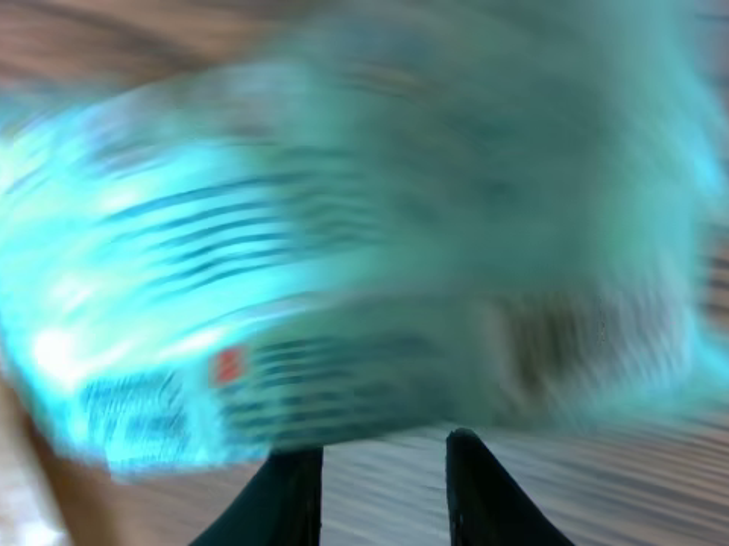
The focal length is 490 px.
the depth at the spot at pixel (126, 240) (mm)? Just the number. 108
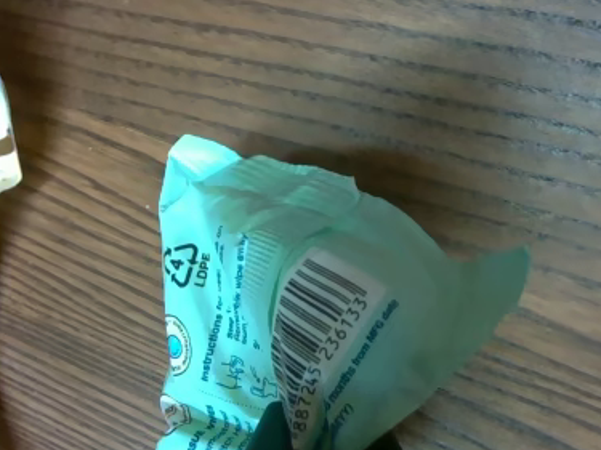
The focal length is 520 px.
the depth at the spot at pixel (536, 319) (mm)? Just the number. 134
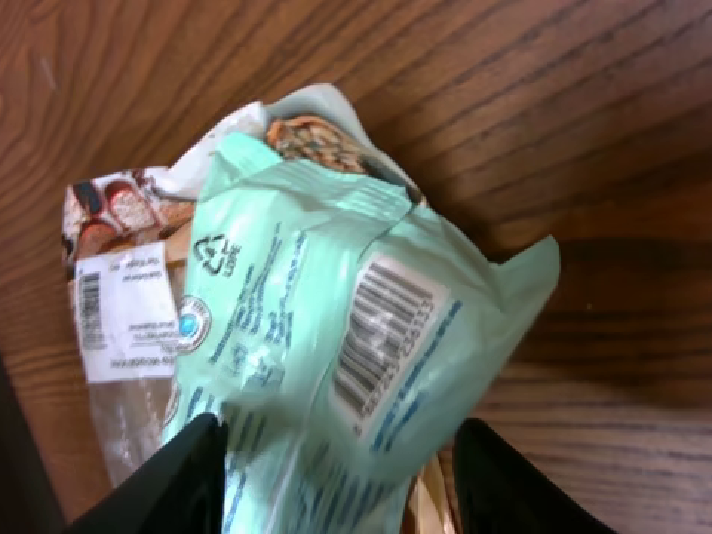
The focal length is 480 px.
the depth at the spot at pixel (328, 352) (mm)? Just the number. 90
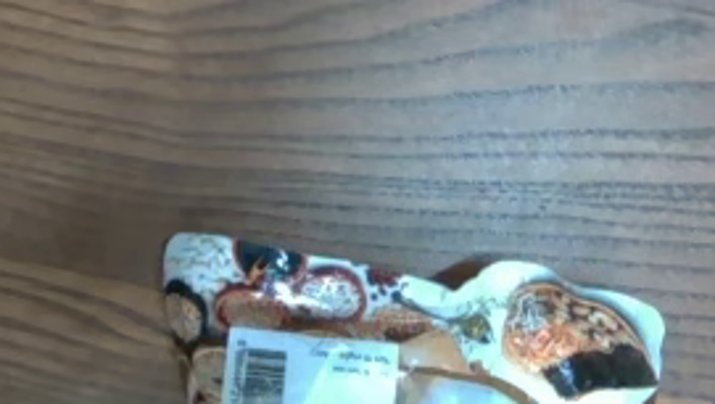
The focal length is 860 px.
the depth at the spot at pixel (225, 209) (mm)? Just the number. 277
